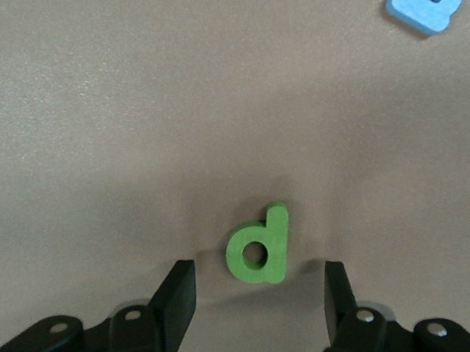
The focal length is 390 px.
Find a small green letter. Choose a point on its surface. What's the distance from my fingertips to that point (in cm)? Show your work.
Where the fingertips would meet: pixel (258, 294), depth: about 16.4 cm
Small green letter: pixel (272, 233), depth: about 15.2 cm
Ahead = object depth - fingertip depth = 15.2 - 16.4 = -1.2 cm
Right of the fingertips: about 0.6 cm
Down from the fingertips: about -2.9 cm
Straight-line distance = sqrt(ahead^2 + right^2 + down^2) = sqrt((-1.2)^2 + 0.6^2 + (-2.9)^2) = 3.2 cm
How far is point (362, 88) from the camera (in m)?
0.154
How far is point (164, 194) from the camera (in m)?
0.157
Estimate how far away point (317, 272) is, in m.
0.162
